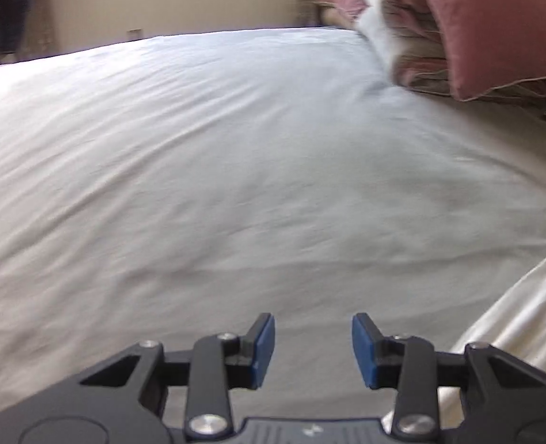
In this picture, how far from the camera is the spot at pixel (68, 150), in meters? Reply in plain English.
Relative to the camera, the spot at pixel (68, 150) sits at a depth of 0.462 meters.

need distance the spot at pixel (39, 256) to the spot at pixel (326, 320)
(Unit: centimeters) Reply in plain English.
In the real scene, the spot at pixel (39, 256) and the spot at pixel (326, 320) are separated by 28.0 centimeters, point to point.

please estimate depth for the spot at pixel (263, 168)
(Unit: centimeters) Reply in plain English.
The z-distance from the camera to the spot at pixel (263, 168) is 40.4 centimeters.

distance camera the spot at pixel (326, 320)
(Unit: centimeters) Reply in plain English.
The range from the camera to the spot at pixel (326, 320) is 24.9 centimeters.

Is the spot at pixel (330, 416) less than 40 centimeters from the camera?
Yes.

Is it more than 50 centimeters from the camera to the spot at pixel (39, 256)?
No.

